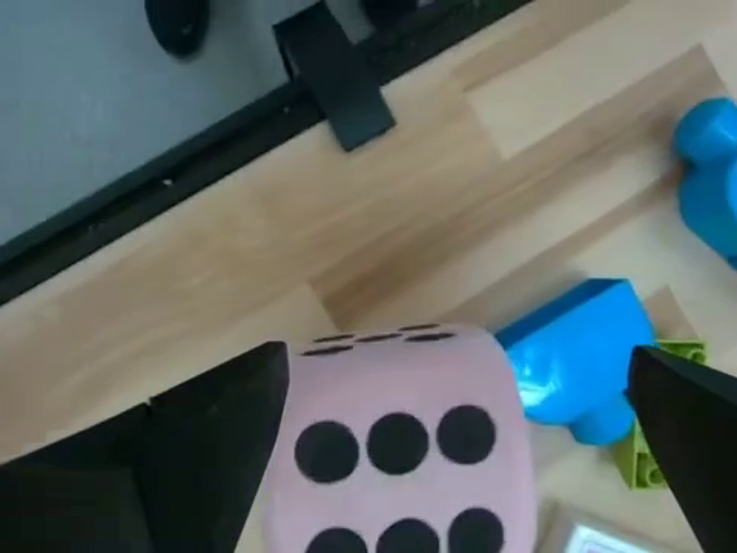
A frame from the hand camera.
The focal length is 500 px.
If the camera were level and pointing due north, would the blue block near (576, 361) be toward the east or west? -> east
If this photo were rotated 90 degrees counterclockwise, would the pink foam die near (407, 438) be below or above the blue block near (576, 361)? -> below
